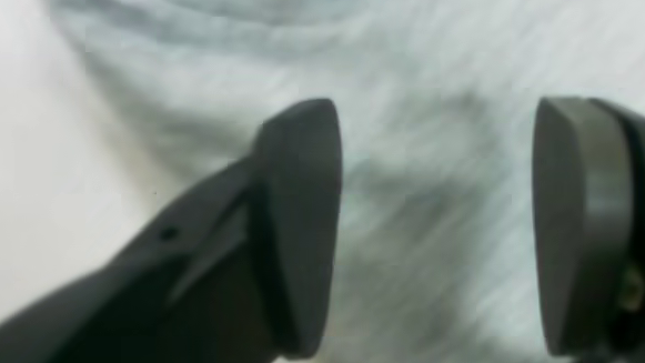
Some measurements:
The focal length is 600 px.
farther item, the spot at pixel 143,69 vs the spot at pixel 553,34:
the spot at pixel 143,69
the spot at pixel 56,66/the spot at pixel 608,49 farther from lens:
the spot at pixel 56,66
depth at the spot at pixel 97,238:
217 millimetres
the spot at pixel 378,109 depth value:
185 millimetres
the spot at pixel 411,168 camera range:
182 millimetres
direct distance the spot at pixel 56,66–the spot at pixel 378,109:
111 millimetres
